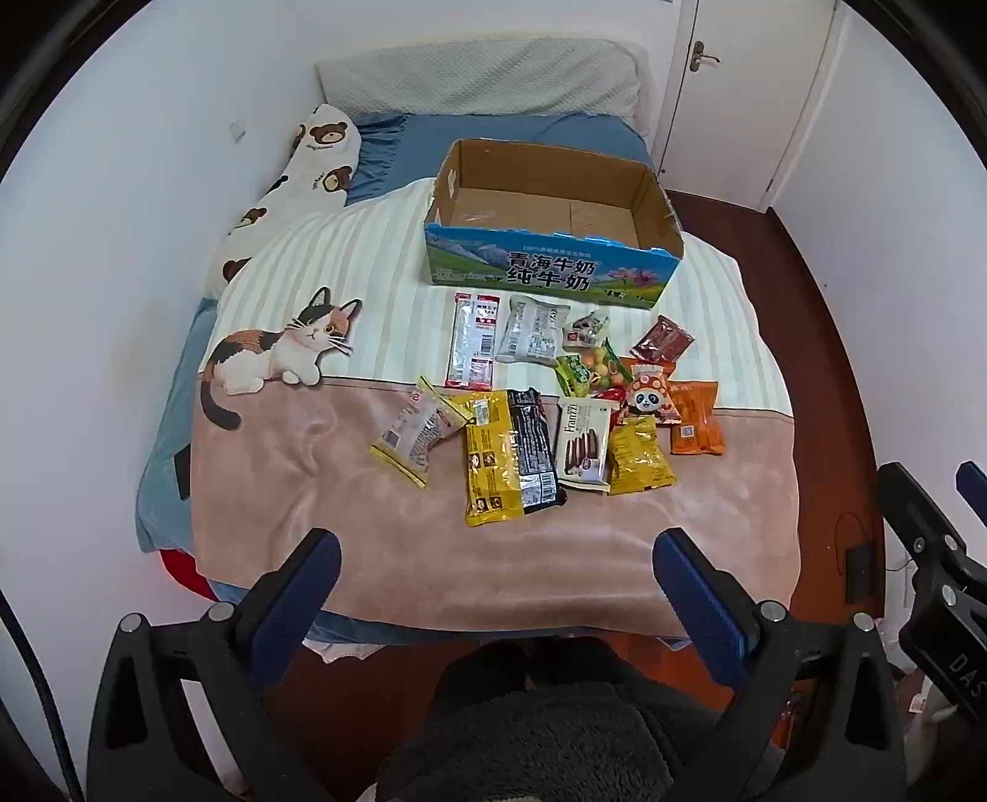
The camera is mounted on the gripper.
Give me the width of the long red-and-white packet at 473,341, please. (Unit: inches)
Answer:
About 2.3 in across.
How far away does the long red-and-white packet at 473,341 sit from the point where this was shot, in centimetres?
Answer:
It's roughly 50.4 cm from the lens.
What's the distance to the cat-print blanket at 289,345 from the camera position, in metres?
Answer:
Roughly 0.500 m from the viewpoint.
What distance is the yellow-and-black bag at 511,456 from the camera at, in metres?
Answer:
Approximately 0.460 m.
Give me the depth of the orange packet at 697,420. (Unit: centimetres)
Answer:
48.4 cm, roughly.
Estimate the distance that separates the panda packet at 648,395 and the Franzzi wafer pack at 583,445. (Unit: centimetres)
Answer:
Estimated: 11.8 cm.
